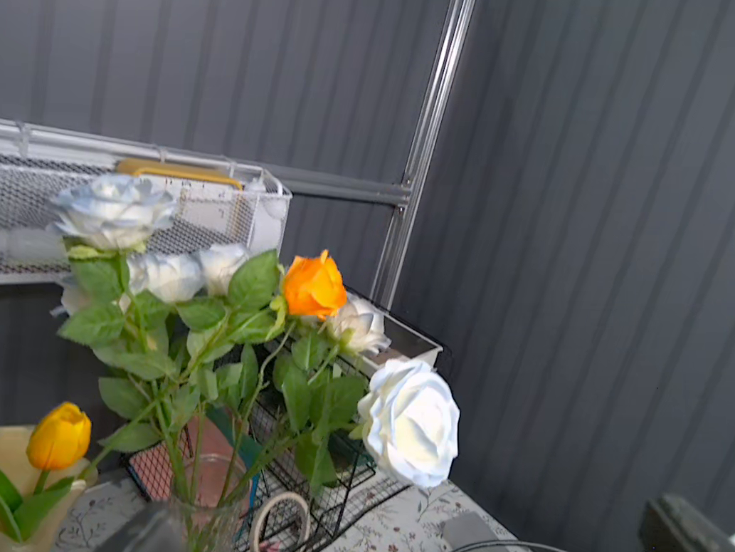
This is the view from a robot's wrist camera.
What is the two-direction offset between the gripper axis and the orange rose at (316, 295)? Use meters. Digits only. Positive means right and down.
(-0.083, 0.143)
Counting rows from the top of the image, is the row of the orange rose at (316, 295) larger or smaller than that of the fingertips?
smaller
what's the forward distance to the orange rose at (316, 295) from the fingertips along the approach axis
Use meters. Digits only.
0.311
